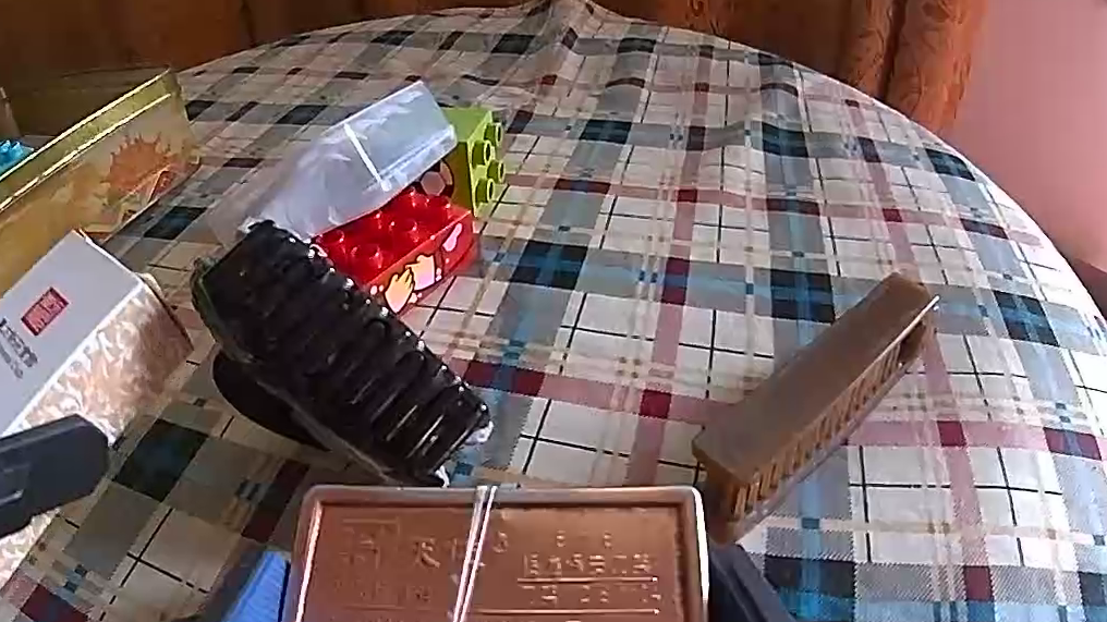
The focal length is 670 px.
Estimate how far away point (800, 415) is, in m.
0.132
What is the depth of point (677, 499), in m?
0.113
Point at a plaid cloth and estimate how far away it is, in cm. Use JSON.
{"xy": [701, 195], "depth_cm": 23.7}
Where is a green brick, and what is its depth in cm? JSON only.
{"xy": [476, 157], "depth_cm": 22.6}
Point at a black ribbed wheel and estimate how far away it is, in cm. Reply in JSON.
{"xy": [341, 369], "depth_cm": 13.7}
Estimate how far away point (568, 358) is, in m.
0.184
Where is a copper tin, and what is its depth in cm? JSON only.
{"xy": [494, 596], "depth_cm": 10.7}
